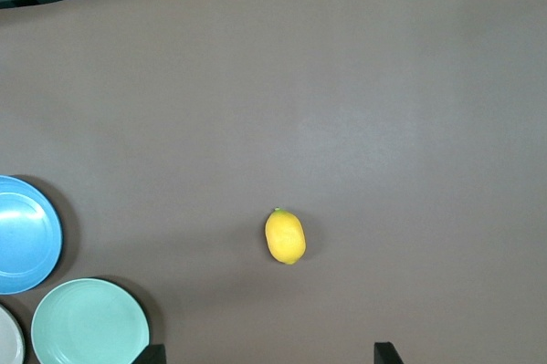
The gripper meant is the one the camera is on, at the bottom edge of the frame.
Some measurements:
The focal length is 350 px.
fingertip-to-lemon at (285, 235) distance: 36.7cm.
